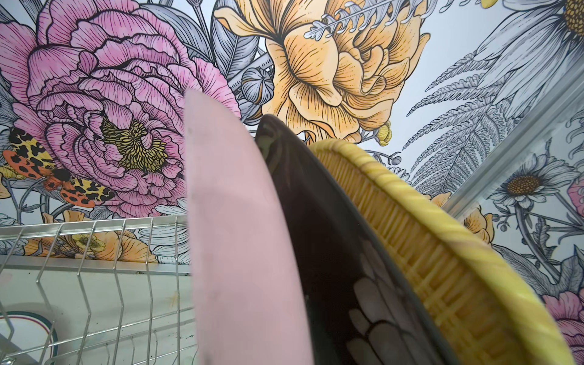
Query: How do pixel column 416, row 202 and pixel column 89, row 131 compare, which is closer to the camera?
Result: Pixel column 416, row 202 is nearer the lens.
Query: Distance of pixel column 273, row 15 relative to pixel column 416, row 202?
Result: approx 28.8 cm
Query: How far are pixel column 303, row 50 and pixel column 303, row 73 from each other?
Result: I get 2.9 cm.
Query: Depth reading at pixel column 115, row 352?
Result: 34.8 cm or so.
